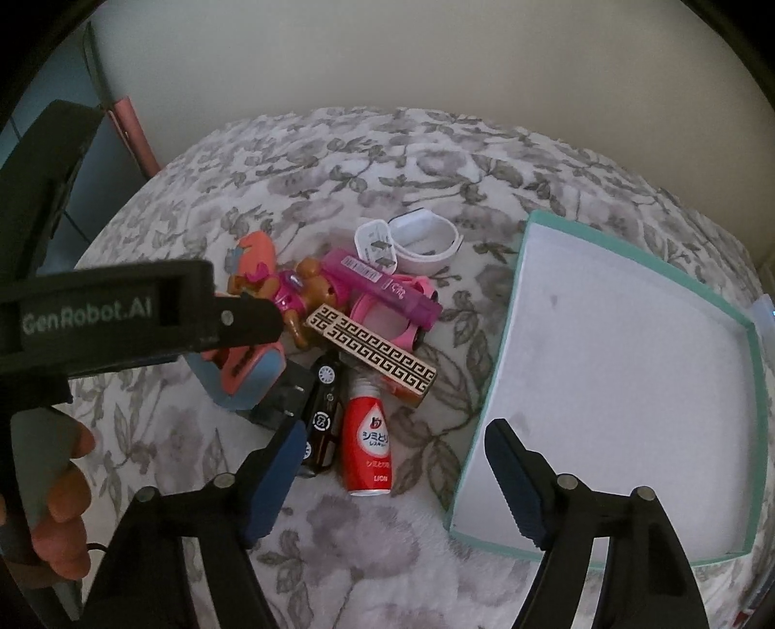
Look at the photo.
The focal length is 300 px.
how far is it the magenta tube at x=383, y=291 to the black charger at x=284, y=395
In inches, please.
3.2 inches or so.
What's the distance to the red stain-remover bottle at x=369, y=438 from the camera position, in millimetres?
About 148 millimetres from the camera.
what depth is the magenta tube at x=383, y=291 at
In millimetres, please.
Roughly 175 millimetres from the viewpoint.
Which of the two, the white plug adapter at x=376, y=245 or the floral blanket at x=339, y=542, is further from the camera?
The white plug adapter, by depth.
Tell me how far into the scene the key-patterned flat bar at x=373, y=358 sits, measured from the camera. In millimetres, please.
The depth is 158 millimetres.
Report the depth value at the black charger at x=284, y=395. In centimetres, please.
14.4 centimetres or so.
